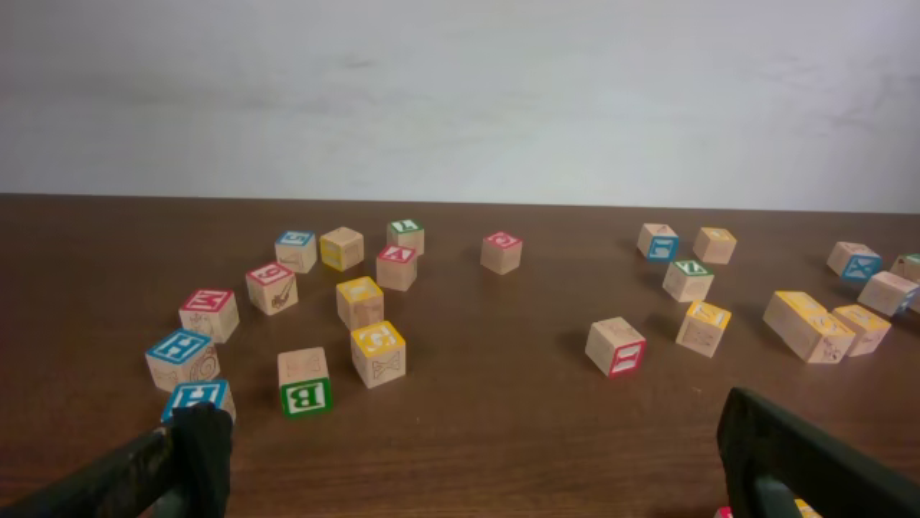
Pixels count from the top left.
Question: fingers to the block located at 614,347 how far
(Unit: centimetres)
Answer: 27.7cm.

Question: Given the gripper's current pointing direction, how far ahead of the fingertips is the wooden cube located at 305,383? (Unit: centimetres)
Answer: 16.0cm.

Question: Find the left/right offset of the wooden cube located at 305,383 relative to the tips of the gripper. (Unit: centimetres)
Answer: Left by 9.8cm.

